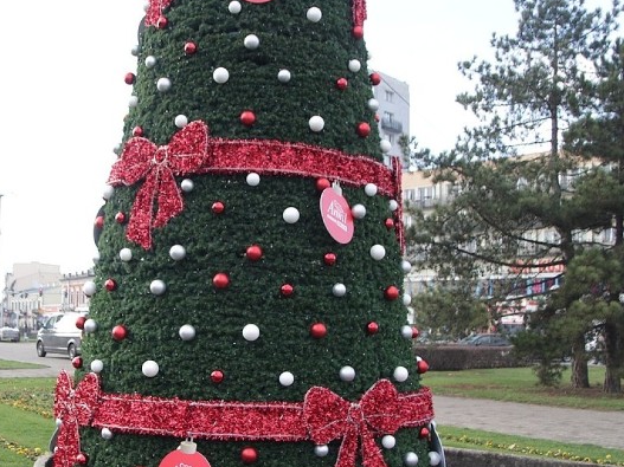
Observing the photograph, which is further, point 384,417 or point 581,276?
point 581,276

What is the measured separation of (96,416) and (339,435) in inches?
70.7

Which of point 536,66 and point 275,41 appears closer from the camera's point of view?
point 275,41

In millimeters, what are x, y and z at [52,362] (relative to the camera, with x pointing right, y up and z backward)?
(-10350, -5150, -28948)

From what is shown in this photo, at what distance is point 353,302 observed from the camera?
5.45m

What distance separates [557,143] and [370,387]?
1959 centimetres

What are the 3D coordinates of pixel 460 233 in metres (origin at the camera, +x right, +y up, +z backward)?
(4.30, -0.02, -22.50)

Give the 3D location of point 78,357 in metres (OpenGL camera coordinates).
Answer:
(-1.93, -1.03, -6.01)

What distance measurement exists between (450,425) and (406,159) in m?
11.0

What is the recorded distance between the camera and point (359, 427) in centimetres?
520

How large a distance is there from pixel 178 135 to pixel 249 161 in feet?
1.87

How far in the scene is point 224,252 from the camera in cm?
526

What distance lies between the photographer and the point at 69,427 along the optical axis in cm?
564

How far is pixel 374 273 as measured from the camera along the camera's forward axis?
18.7ft

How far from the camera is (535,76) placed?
22.6 m

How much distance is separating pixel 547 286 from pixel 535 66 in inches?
255

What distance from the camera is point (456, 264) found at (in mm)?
22642

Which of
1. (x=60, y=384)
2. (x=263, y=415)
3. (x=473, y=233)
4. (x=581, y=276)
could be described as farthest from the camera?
(x=473, y=233)

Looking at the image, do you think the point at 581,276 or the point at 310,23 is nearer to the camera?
the point at 310,23

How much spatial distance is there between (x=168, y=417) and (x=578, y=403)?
16.1 meters

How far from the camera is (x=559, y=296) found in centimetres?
1994

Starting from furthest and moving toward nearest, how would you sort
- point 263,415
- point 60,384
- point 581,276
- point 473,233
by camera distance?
point 473,233 > point 581,276 > point 60,384 > point 263,415

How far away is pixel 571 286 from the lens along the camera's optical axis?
62.8 ft
